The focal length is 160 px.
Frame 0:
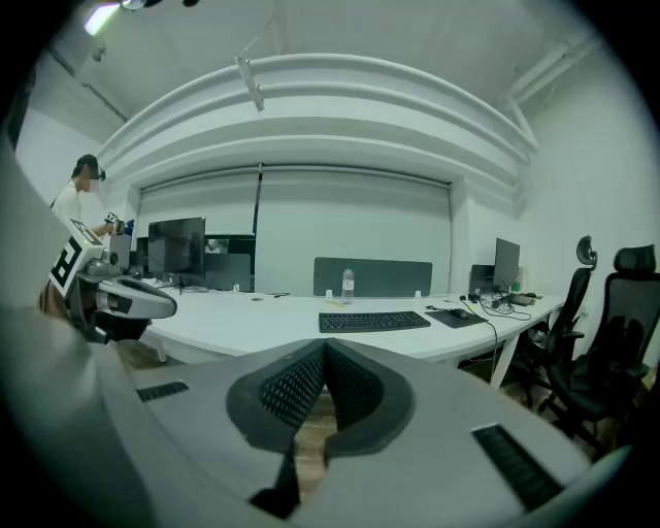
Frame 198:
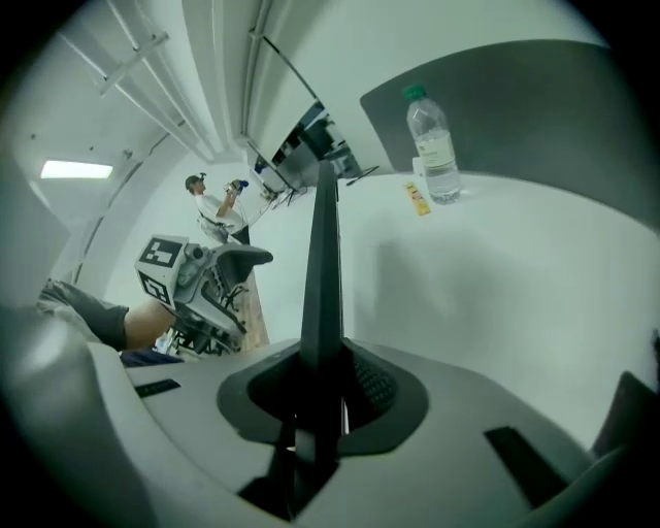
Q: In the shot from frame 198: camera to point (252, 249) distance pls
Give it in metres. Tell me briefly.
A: Around 0.262 metres.
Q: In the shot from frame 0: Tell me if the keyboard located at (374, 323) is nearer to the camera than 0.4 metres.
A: no
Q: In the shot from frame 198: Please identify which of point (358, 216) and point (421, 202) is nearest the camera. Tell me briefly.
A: Point (421, 202), by the look of it.
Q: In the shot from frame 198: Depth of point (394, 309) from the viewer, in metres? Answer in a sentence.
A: It's about 0.213 metres away.
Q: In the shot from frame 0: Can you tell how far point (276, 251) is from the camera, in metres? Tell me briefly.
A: 1.204 metres from the camera.
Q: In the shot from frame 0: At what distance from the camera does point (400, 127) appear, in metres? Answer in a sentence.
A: It's about 0.900 metres away.
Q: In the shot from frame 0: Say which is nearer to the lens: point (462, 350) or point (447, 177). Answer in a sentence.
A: Point (462, 350) is the nearer one.
